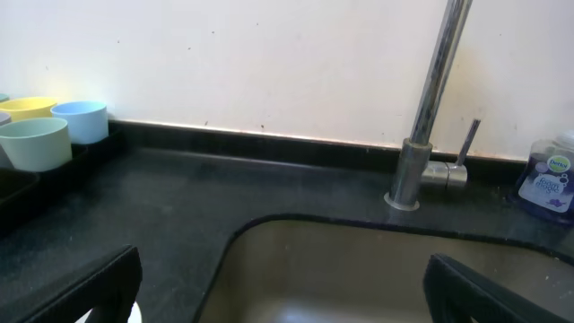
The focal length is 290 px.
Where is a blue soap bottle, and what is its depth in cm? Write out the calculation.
Location: (543, 193)
Edge pixels: (543, 140), (543, 217)
Span in pixels = 217 - 140 = 77 px
Physical span ≈ 11.1 cm
Depth = focal length * physical span / span in pixels = 290 * 11.1 / 77 = 41.8 cm
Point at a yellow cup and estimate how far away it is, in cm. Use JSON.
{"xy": [27, 108], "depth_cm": 47.3}
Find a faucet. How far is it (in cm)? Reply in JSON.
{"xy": [419, 170], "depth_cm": 38.6}
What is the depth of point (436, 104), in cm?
35.1
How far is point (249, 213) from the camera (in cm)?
38.2
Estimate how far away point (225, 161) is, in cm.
50.9
